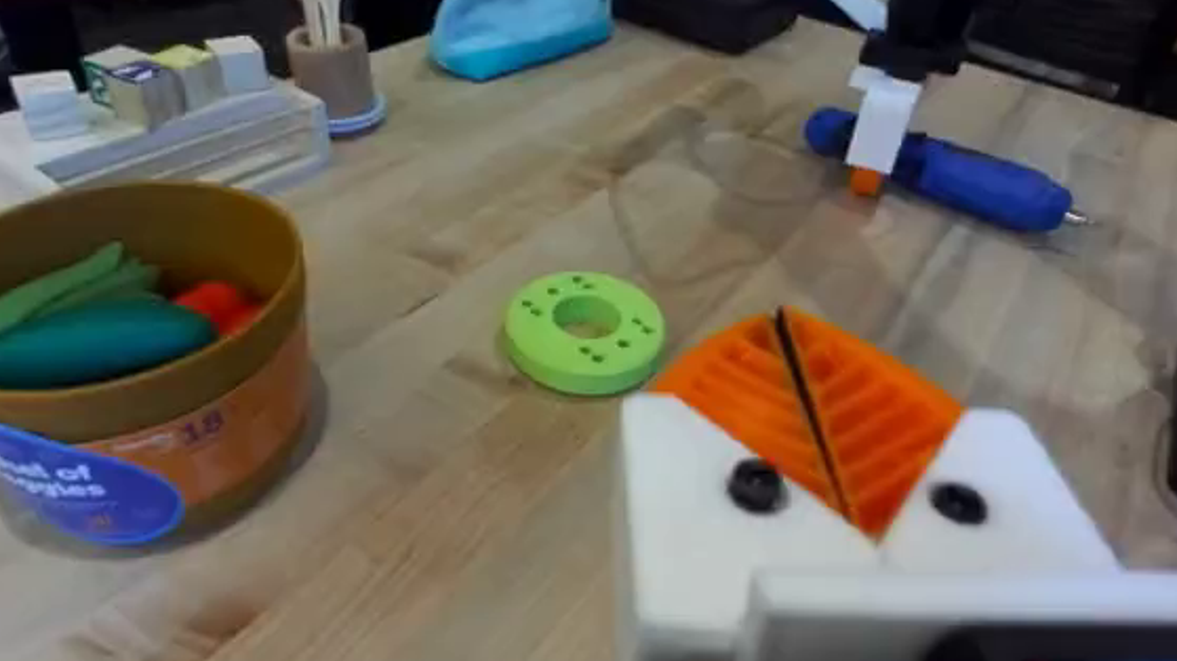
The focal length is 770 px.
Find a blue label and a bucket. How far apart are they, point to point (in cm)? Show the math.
Blue label: pixel (106, 499), depth ≈ 27.8 cm
Bucket: pixel (137, 455), depth ≈ 26.8 cm
Offset across the image ≈ 2.5 cm
Depth offset = 27.8 − 26.8 = 1.0 cm
Straight-line distance = √(offset across the image² + depth offset²) = √(2.5² + 1.0²) = 2.7 cm
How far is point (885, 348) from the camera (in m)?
0.45
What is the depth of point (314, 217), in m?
0.51
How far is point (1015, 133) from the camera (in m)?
0.73
